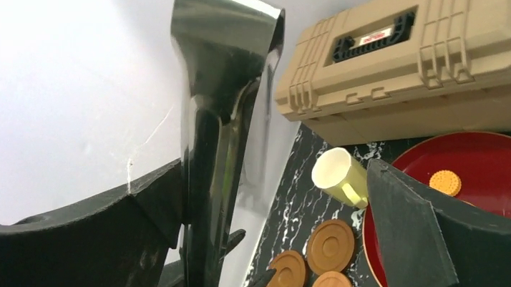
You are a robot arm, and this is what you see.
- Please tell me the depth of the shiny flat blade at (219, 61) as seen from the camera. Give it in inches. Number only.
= 3.6
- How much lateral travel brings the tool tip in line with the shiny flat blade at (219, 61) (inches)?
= left by 0.6
